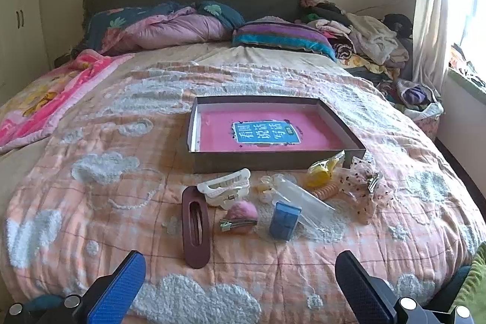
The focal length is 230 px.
1. When shrinking the frame from the left edge only, which survives the crop longest, the dotted bow or the pink pom clip at column 241, row 215?
the dotted bow
2. If you kept only the pixel columns with index below width / 2, would the yellow clip at column 323, row 173 still be visible?
no
3. Along the camera's left-right direction, which way would the pink pom clip at column 241, row 215 have to move to get farther from the dotted bow: right or left?
left
4. If the blue block at column 284, row 221 were knocked directly away from the maroon clip at column 195, row 227, would it slide toward the right or left edge of the picture?
right
5. With the camera turned upside down around its lens axis, which side of the blue block at column 284, row 221 would the maroon clip at column 195, row 227 be on, left or right?
right
